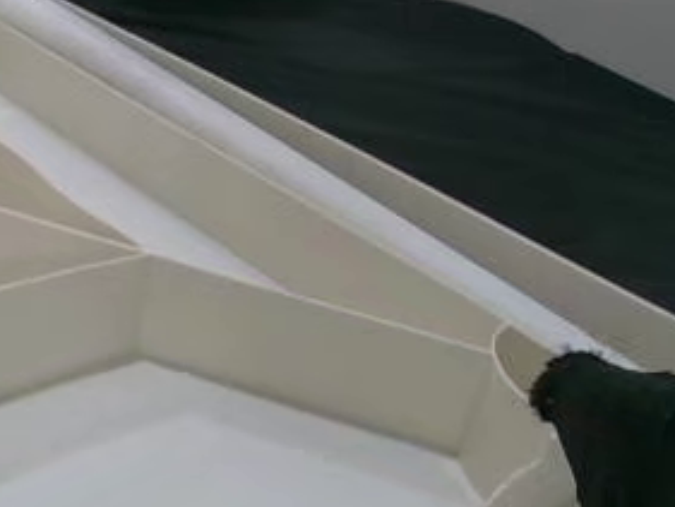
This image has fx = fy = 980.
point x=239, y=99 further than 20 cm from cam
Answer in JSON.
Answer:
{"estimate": true}
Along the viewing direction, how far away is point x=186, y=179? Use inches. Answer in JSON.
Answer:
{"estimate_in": 13.5}
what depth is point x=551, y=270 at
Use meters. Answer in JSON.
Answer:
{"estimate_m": 0.310}
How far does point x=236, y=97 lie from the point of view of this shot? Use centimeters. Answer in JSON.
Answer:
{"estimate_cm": 37.3}
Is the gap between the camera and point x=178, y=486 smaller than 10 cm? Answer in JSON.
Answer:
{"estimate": false}
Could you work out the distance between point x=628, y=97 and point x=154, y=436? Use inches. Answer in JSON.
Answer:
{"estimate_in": 20.2}
